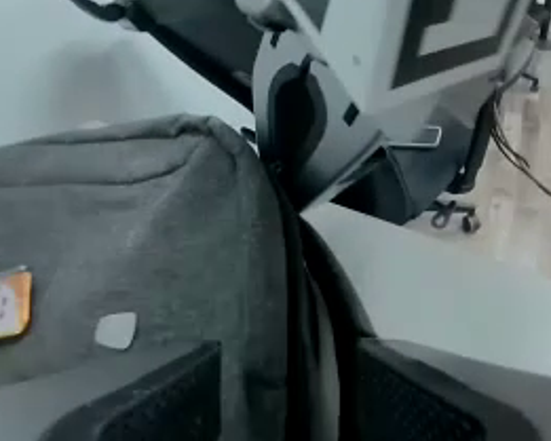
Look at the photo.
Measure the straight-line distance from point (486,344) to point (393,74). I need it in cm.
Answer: approx. 14.1 centimeters
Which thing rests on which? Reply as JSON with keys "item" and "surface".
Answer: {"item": "grey bag", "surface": "white table"}
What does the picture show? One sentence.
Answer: A grey fabric bag lies on a white table in front of a robot gripper's dark fingers, with a white device bearing a black square marker and office chairs beyond.
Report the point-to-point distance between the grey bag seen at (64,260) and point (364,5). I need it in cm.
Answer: approx. 17.9 centimeters
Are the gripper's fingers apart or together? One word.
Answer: Apart
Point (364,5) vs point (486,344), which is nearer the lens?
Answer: point (364,5)
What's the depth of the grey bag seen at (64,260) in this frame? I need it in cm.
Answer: approx. 15.6 centimeters
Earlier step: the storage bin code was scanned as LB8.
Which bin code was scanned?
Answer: The scanned bin code was LB8.
